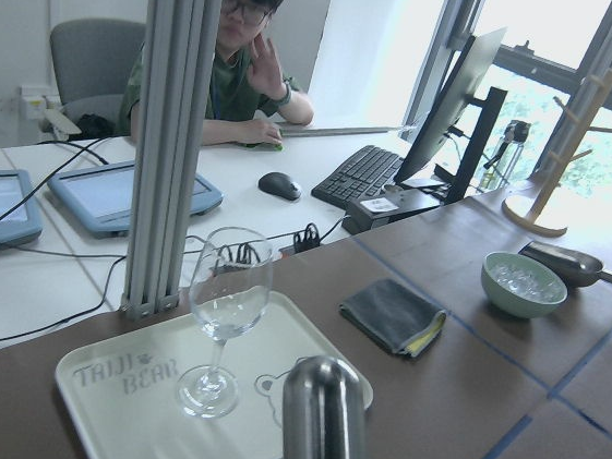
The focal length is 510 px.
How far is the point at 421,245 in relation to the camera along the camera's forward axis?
883mm

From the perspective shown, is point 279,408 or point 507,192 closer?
point 279,408

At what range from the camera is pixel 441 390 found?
61.6 cm

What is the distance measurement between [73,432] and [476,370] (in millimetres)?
477

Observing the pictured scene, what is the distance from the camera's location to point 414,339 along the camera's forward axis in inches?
26.38

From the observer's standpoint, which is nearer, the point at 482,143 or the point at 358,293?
the point at 358,293

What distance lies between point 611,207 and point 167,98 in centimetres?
112.1

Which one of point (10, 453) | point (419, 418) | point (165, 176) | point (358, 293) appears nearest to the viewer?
point (10, 453)

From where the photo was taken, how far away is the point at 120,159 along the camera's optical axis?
1.049 m

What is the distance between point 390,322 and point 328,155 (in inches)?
27.77

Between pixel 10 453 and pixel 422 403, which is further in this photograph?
pixel 422 403

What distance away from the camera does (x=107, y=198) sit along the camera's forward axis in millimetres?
885

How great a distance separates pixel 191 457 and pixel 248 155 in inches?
33.00

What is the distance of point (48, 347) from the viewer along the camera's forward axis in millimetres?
537

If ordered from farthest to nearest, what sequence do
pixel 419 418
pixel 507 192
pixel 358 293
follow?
pixel 507 192 → pixel 358 293 → pixel 419 418

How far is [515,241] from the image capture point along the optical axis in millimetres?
971

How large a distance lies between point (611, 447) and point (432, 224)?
18.04 inches

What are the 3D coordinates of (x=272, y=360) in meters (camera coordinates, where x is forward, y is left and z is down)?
(0.592, 0.040, 0.153)

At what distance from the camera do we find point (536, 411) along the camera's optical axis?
0.623m

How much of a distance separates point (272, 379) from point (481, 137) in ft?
2.456

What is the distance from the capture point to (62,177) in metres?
0.903

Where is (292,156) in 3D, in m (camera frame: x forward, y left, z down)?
(1.262, 0.033, -0.182)

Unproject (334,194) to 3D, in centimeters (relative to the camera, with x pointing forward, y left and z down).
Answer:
(109.1, -6.1, -7.5)
